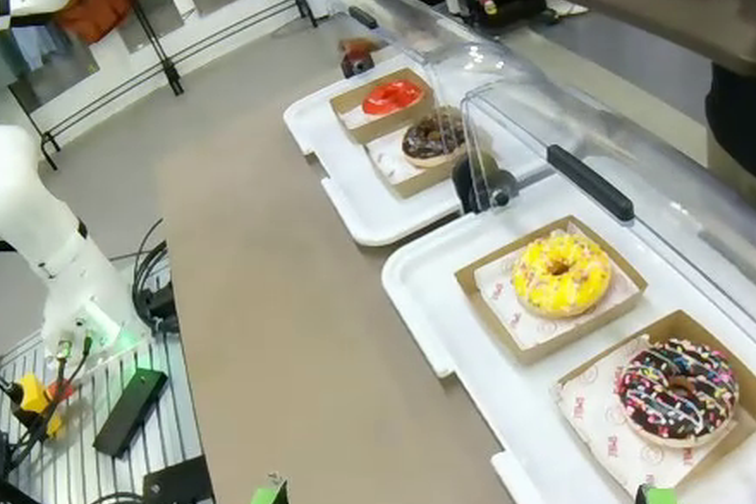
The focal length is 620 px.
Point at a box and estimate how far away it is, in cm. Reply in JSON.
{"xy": [530, 336], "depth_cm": 57.1}
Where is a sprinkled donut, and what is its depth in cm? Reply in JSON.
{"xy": [679, 387], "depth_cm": 46.2}
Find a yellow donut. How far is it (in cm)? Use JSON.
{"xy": [560, 274], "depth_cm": 58.5}
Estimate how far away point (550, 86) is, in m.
0.521
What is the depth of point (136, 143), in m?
3.181
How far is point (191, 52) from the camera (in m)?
3.700
